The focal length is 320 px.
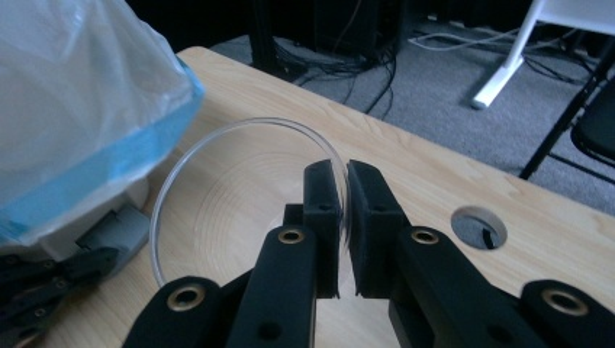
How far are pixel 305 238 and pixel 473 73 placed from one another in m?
1.681

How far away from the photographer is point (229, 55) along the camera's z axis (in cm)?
167.2

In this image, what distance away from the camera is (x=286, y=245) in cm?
7.0

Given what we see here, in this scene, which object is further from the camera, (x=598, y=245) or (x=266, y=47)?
(x=266, y=47)

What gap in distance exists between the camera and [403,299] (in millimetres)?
75

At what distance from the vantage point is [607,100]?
0.669 metres

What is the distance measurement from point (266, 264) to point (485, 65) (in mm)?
1774

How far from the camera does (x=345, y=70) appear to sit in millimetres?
1551

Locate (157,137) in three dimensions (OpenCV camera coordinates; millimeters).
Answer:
(-124, -30, 261)

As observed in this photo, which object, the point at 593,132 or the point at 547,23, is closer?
the point at 593,132

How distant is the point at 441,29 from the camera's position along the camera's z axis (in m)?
1.747

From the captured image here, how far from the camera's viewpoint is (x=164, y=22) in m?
1.241

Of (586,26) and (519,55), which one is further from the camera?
(519,55)

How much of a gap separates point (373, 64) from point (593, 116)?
1.047 metres

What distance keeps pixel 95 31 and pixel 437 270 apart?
0.274 metres

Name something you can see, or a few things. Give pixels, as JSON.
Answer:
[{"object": "clear cup", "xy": [240, 196]}]

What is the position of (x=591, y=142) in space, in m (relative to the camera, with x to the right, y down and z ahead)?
(0.553, -0.060, 0.609)

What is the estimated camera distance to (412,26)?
5.356ft
